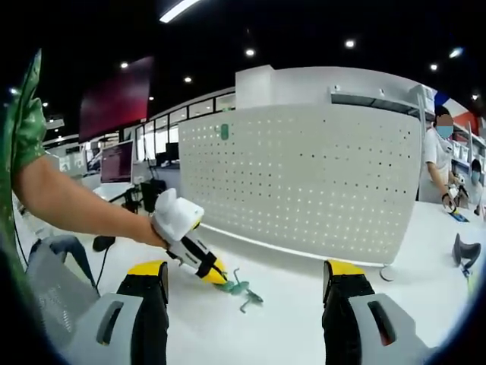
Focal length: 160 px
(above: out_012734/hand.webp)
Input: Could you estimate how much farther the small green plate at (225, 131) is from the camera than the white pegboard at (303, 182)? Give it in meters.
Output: About 0.074 m
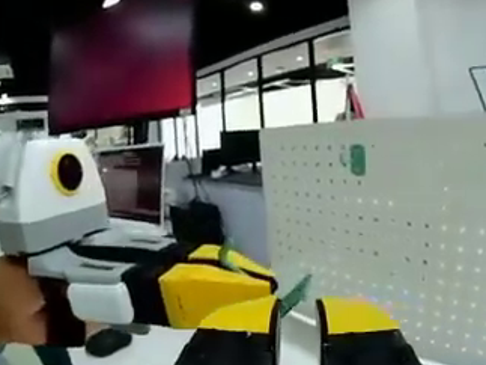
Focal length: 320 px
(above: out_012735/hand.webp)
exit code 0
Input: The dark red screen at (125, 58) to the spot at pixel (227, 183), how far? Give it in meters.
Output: About 1.993 m
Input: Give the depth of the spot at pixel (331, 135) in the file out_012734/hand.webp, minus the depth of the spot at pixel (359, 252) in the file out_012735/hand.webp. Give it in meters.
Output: -0.163 m
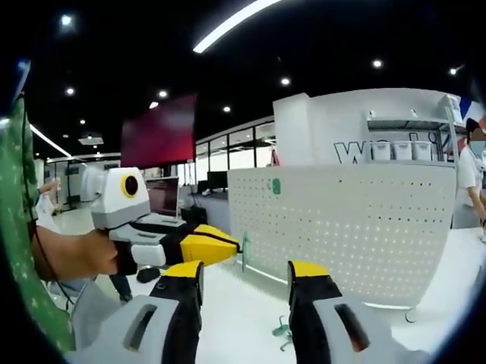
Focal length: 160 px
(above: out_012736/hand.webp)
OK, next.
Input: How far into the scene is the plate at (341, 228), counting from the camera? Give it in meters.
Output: About 0.322 m
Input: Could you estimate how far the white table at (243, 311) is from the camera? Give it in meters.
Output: About 0.333 m
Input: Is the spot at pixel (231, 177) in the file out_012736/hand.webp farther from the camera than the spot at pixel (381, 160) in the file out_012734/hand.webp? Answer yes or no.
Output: Yes
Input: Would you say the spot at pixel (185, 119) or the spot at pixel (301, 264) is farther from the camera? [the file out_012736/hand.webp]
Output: The spot at pixel (185, 119)
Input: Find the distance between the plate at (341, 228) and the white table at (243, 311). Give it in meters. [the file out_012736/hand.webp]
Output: About 0.330 m
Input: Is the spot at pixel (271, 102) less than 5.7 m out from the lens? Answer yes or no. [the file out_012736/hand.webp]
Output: Yes
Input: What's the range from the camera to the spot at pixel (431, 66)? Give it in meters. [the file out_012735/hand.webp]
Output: About 2.268 m
